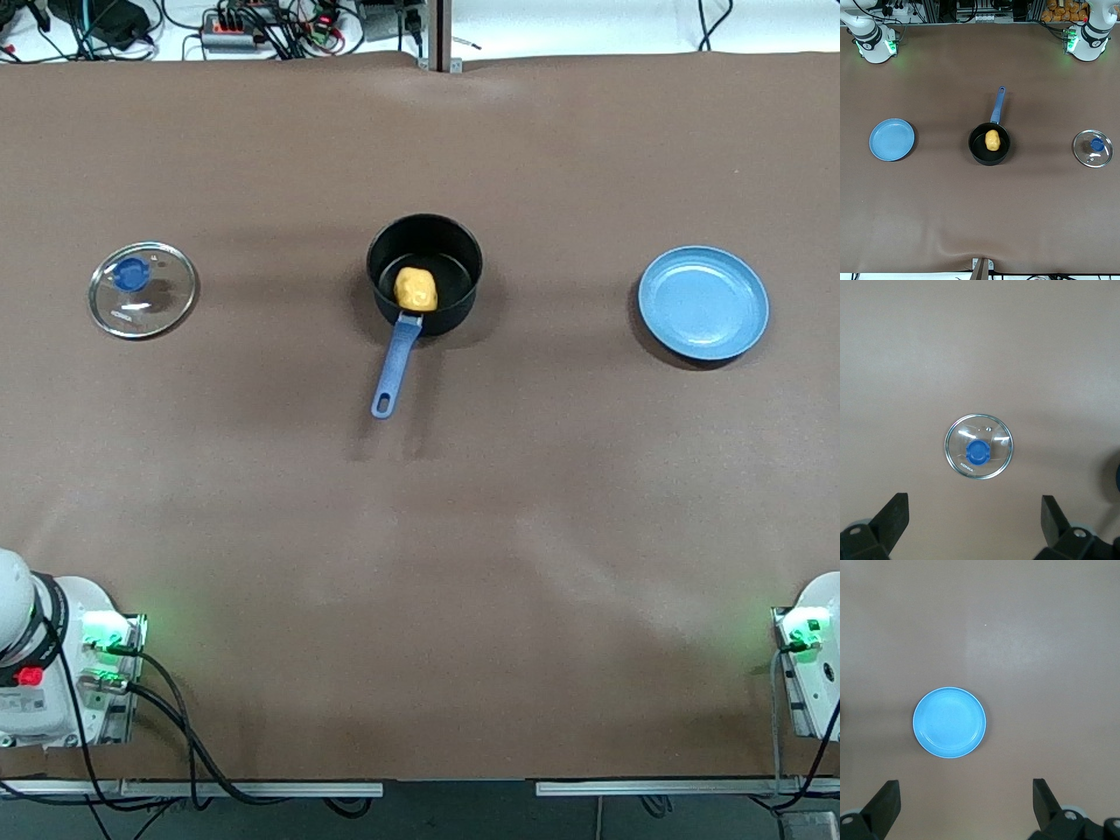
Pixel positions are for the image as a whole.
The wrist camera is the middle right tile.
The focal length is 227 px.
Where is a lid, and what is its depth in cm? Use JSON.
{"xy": [978, 446], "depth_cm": 51.6}
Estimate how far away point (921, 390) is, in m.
0.556
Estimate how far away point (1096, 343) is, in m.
0.547
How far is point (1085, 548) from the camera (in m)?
0.094
